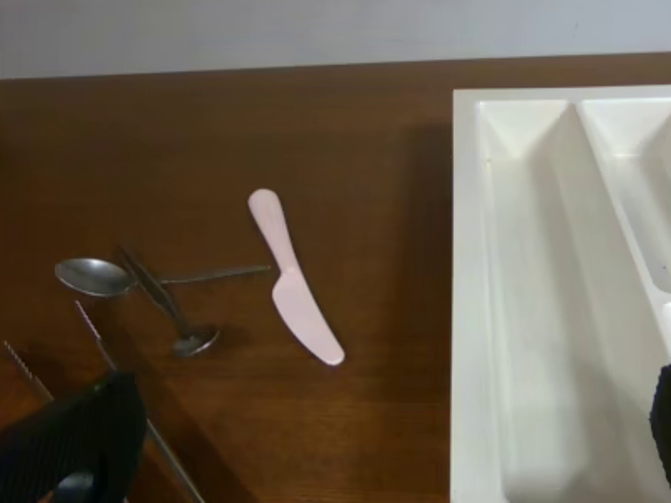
Query: Are my fingertips within 500 mm of the pale plastic knife at <291, 294>? (yes/no)
Result: Yes
Query: Robot self-check: advance 600 mm in gripper direction; still short of the handle at <264, 205>? (yes/no)
Result: No
Query: How far in the gripper's pointing direction does the utensil at <195, 339> lie beyond the fingertips? (in mm) Number only.
Result: 168
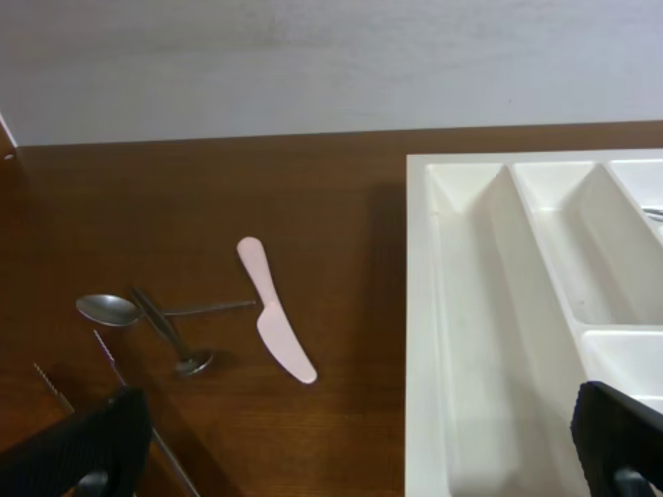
Query: Are my fingertips within 130 mm of the utensil at <192, 363>? (yes/no)
Result: No
Query: Robot self-check: advance 100 mm in gripper direction; still short of the handle at <250, 250>? (yes/no)
Result: Yes
Query: How far in the gripper's pointing direction does the pale plastic knife at <275, 332> lie beyond the fingertips? (in mm) Number only.
Result: 192
